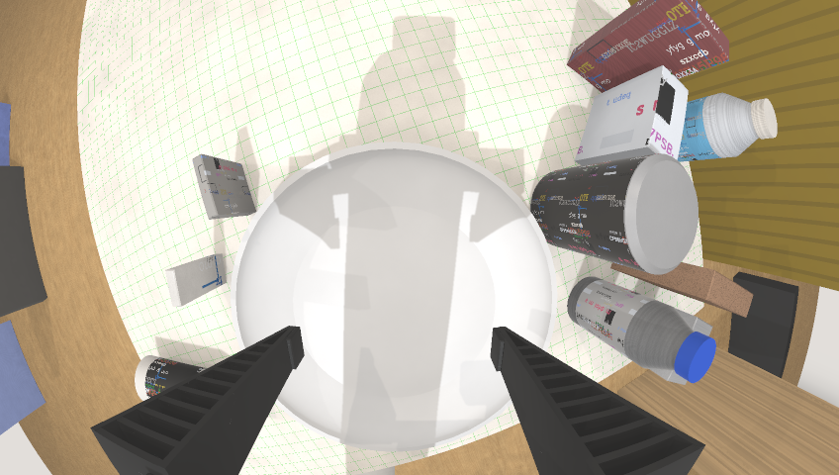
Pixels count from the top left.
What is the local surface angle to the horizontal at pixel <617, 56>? 90 degrees.
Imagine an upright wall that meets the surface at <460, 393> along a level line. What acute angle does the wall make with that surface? 67 degrees.
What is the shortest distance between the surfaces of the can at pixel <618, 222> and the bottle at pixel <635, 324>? 4 centimetres.
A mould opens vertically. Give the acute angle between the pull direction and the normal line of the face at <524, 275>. 29 degrees.
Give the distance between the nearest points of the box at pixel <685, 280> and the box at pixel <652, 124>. 7 centimetres.
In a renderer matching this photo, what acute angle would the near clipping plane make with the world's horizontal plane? 8 degrees.
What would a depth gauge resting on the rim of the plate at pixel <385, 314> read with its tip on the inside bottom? 3 centimetres.
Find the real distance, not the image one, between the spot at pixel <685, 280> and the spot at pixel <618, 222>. 11 centimetres.
